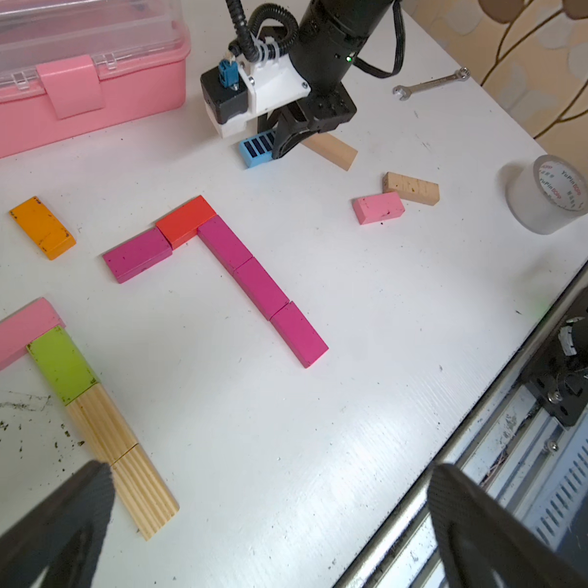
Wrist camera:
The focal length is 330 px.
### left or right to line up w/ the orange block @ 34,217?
Left.

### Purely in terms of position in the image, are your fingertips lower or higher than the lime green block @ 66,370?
Lower.

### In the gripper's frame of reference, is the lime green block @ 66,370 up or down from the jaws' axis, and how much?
0.090 m down.

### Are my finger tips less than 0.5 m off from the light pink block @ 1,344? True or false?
True.

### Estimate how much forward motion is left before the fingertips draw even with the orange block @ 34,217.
0.248 m.

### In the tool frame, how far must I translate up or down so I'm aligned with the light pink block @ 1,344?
0.071 m down.

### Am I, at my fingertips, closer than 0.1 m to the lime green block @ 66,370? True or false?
False.

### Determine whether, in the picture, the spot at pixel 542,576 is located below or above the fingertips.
Below.

